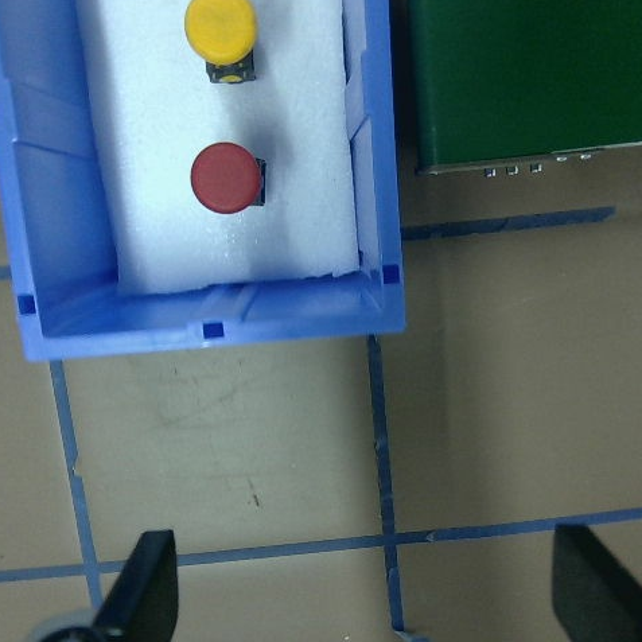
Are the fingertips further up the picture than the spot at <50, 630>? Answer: Yes.
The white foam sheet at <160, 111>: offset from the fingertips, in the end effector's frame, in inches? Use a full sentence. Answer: In the gripper's own frame, the offset from the fingertips to the white foam sheet at <160, 111> is 4.3 inches to the left, 6.5 inches up and 10.1 inches forward.
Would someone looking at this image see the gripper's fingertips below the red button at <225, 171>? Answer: Yes.
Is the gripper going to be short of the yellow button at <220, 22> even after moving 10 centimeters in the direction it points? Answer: Yes.
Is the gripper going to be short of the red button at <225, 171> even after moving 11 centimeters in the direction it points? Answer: Yes.
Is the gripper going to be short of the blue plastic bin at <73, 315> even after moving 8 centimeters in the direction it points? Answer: Yes.
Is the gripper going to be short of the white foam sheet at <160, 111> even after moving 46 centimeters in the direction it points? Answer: No.
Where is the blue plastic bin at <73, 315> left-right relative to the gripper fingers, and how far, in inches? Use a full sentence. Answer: Seen from the wrist camera, the blue plastic bin at <73, 315> is offset from the fingertips by 5.8 inches to the left.
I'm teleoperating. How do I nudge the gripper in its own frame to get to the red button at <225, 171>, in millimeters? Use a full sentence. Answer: In the tool frame, the offset from the fingertips to the red button at <225, 171> is 59 millimeters to the left, 119 millimeters up and 188 millimeters forward.
